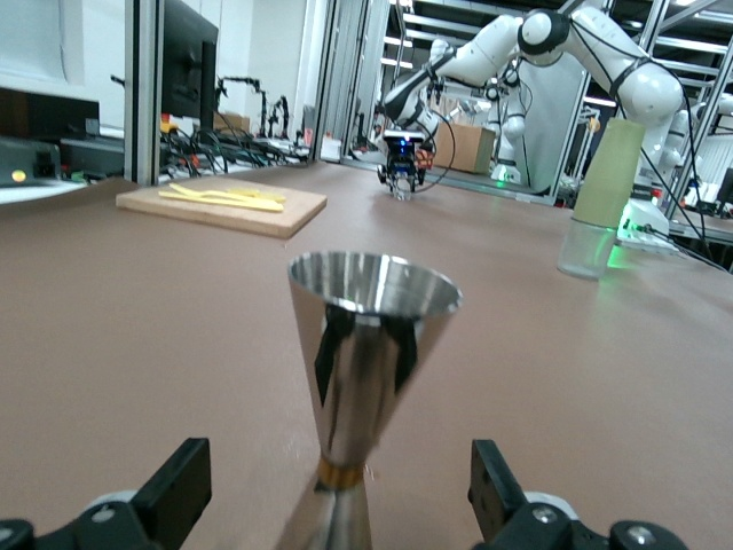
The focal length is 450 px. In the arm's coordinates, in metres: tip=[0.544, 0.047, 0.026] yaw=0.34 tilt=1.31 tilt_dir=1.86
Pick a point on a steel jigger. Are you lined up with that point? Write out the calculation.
Steel jigger: pixel (367, 344)
Spot straight below the gripper: (343, 447)
Error right in the image ≈ -0.001 m
Error up in the image ≈ -0.042 m, ignoring height (the point only appears above the landing spot because of the viewpoint)
Image right, in the arm's axes = (cos(yaw), sin(yaw)) = (cos(0.34), sin(0.34)) = (0.943, 0.333)
Image up, in the arm's axes = (-sin(yaw), cos(yaw)) = (-0.333, 0.943)
Move = error right × image right + error up × image up = -0.001 × (0.943, 0.333) + (-0.042) × (-0.333, 0.943) = (0.013, -0.040) m
New position = tip + move = (0.544, 0.047) + (0.013, -0.040) = (0.557, 0.007) m
Distance to move = √(0.013² + (-0.040)²) = 0.042 m
Lined up (within 0.02 m)? 0.042 ≥ 0.02, so no
